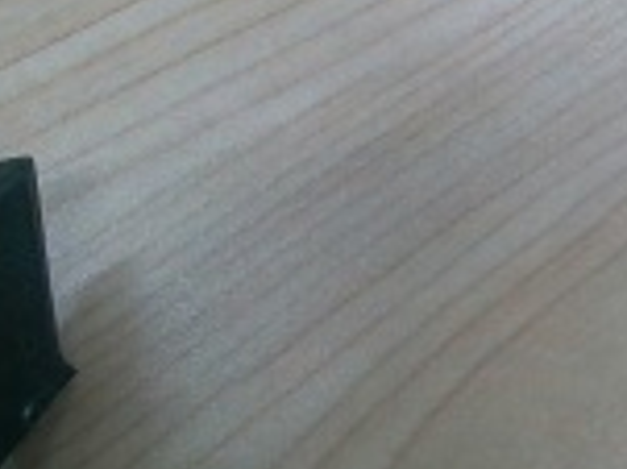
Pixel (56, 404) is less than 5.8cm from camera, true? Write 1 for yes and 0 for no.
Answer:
0
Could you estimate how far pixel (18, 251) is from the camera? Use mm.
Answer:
Approximately 83mm
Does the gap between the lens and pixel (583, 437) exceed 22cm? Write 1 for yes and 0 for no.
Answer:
0
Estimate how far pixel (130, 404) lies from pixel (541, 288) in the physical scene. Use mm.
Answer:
Approximately 46mm
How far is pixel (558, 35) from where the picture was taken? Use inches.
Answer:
Approximately 4.3in
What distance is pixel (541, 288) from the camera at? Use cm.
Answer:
Approximately 10.0cm
